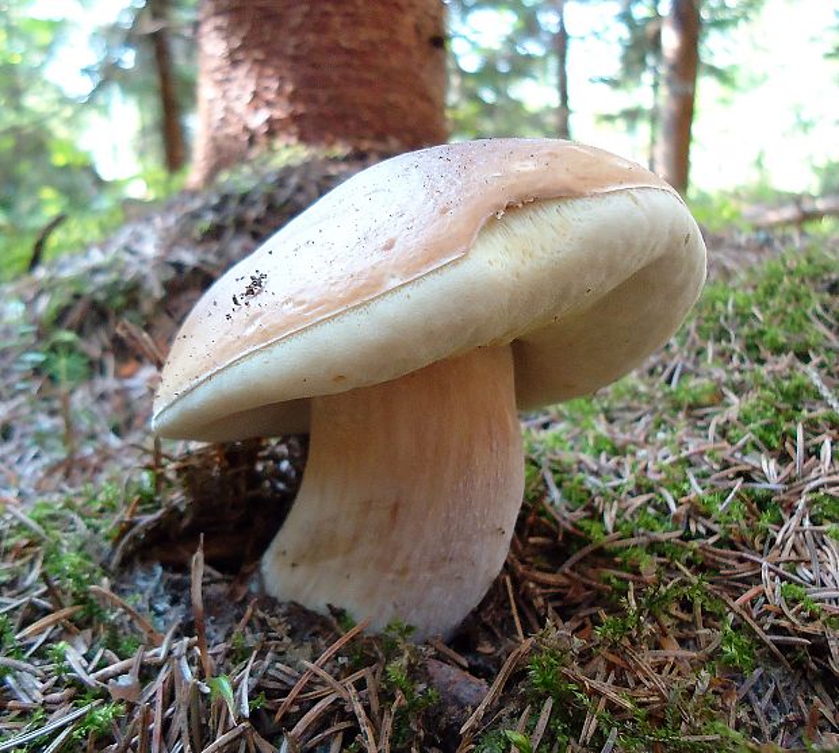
Distance from the small twig seen at x=200, y=607 to the mushroom stem seen at x=406, y=498, in cm? Answer in JSON. Answer: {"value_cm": 5.0}
Give the depth of the mushroom stem seen at x=406, y=498 relative to the camera. In cm, please. Answer in JSON. Answer: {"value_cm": 19.9}
What's the distance to the small twig seen at x=200, y=607 from the camera position, in cm? Answer in JSON. Answer: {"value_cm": 18.2}
How much distance lies between point x=759, y=415 and point x=333, y=341, point to point, in cm? Answer in JSON. Answer: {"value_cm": 15.9}
